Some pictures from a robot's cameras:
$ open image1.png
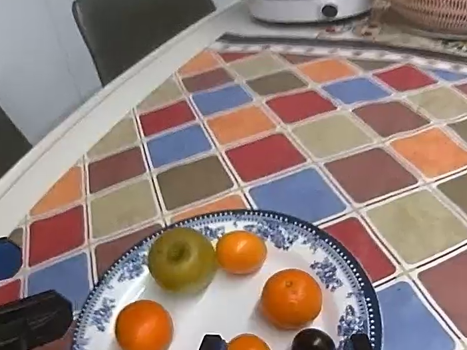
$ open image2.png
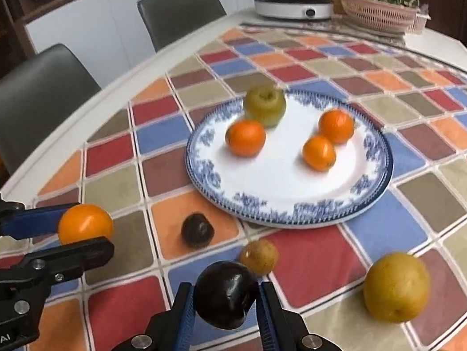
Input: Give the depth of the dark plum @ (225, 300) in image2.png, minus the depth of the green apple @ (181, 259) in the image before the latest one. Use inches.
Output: -6.4 in.
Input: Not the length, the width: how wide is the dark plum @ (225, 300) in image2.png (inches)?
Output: About 1.0 in.
